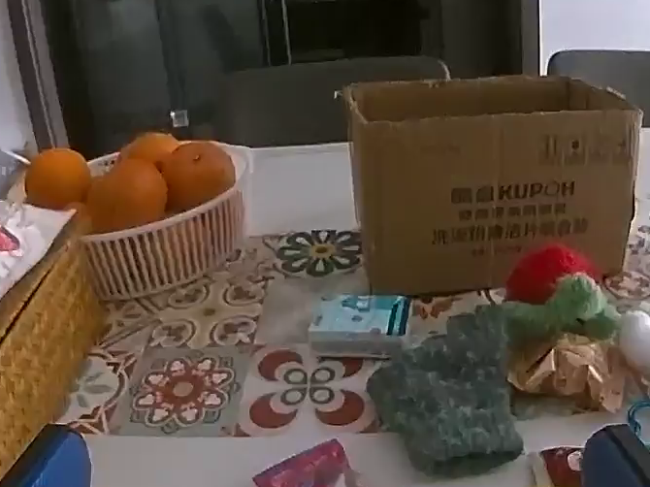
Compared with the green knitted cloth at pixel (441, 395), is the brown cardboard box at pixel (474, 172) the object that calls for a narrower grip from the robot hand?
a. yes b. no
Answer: b
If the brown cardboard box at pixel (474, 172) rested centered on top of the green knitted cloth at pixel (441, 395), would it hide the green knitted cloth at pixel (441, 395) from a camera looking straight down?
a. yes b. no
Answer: a
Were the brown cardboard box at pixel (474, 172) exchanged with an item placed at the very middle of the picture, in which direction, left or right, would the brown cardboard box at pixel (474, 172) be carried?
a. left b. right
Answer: a
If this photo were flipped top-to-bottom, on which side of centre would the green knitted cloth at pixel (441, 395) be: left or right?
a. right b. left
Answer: a
